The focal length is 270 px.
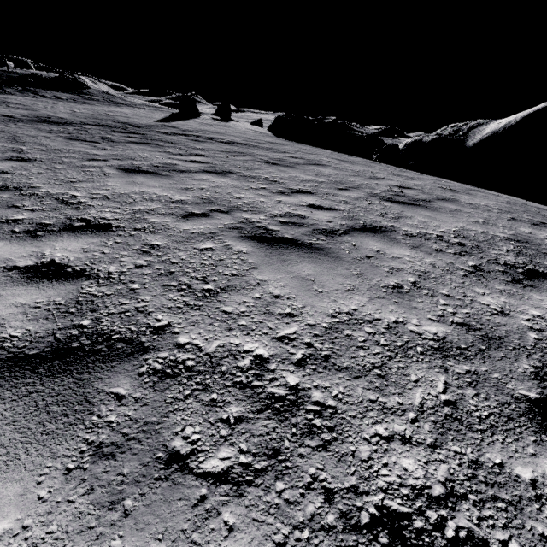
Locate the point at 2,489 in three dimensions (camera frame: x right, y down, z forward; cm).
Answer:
(-112, 89, 113)

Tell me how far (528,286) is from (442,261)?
0.99 m

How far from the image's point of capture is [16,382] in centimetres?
153

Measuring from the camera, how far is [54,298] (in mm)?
2152

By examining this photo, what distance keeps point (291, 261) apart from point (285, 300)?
759mm

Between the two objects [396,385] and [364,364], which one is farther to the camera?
[364,364]

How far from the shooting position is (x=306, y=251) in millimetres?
3414

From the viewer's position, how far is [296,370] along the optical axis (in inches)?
71.7

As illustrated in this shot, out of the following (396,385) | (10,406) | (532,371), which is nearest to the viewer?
(10,406)

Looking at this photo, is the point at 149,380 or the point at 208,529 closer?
the point at 208,529

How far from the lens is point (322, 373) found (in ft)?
5.98

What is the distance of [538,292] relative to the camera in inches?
128

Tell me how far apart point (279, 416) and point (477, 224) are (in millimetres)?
5921

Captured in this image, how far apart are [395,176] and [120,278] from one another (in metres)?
9.95

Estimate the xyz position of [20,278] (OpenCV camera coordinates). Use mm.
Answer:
(-2146, 40, 2324)

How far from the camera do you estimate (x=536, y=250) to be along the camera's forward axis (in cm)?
459

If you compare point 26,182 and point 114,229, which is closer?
point 114,229

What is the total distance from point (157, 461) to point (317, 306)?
1619 mm

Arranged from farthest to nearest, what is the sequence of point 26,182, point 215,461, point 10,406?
1. point 26,182
2. point 10,406
3. point 215,461

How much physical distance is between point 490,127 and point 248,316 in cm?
2347

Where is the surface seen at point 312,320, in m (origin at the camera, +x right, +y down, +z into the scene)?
(0.32, 0.40, 2.28)

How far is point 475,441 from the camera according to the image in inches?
60.7

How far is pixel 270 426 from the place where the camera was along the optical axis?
1.48 m
